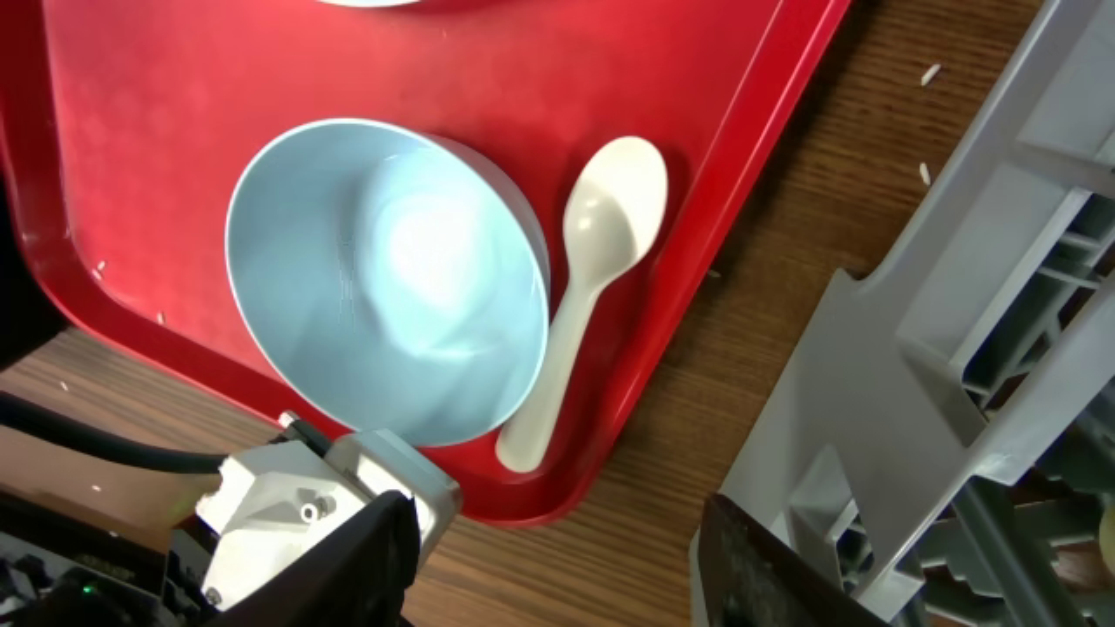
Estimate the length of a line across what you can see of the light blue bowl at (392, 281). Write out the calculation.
True size ≈ 11.1 cm
Edges: (349, 425), (424, 138)
Size in pixels = √((424 − 349)² + (425 − 138)²) = 297 px
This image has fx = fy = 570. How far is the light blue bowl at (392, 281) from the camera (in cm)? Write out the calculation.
Distance from the camera = focal length × true size ÷ size in pixels = 570 × 11.1 ÷ 297 = 21.3 cm
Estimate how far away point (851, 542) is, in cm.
16.2
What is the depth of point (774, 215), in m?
0.191
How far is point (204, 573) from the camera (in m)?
0.192
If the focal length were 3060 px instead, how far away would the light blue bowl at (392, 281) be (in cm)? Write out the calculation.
Distance from the camera = focal length × true size ÷ size in pixels = 3060 × 11.1 ÷ 297 = 114.4 cm
